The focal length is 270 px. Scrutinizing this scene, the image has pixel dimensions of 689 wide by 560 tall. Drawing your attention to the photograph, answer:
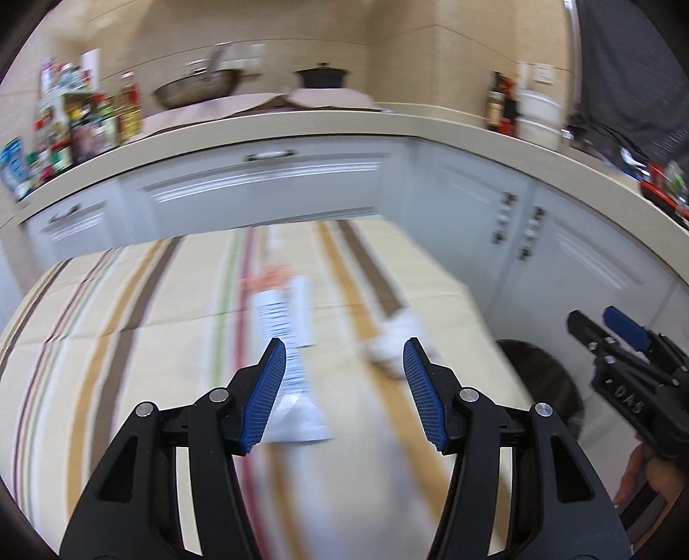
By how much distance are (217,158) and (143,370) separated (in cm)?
50.2

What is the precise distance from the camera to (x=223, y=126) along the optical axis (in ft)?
1.534

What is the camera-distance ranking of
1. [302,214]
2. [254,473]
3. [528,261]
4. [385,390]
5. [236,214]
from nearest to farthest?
[254,473], [385,390], [528,261], [236,214], [302,214]

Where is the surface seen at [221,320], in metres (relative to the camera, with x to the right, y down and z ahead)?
(-0.121, 0.041, 0.239)

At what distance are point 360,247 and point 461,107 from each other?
77.4 centimetres

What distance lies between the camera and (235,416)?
6.9 centimetres

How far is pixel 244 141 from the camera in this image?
20.02 inches

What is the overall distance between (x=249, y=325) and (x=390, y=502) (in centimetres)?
19.1

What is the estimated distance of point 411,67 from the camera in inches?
28.15

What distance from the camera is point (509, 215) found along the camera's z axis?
1.533 feet

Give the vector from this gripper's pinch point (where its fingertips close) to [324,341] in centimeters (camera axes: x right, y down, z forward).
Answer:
(-1.8, 1.9, 9.5)

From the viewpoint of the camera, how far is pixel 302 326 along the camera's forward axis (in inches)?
9.33

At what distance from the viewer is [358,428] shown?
161 millimetres

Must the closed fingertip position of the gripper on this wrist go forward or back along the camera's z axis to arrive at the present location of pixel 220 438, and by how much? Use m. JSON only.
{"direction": "back", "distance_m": 0.073}

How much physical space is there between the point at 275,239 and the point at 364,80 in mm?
1086

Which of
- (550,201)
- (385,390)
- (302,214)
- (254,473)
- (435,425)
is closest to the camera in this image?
(435,425)

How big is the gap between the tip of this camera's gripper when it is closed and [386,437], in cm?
8.1

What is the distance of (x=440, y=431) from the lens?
0.221ft

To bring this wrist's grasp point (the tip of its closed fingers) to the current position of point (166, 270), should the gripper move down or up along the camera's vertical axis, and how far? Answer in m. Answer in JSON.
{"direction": "up", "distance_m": 0.046}

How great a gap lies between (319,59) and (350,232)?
1009 millimetres

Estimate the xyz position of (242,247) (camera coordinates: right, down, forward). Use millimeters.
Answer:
(-147, -45, 357)

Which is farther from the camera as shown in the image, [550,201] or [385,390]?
[550,201]

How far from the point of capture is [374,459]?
142mm

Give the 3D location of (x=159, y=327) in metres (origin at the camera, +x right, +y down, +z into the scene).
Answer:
(-0.191, 0.050, 0.222)

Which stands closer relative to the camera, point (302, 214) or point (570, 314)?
point (570, 314)

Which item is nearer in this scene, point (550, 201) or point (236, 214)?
point (550, 201)

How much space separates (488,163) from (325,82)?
23.33 inches
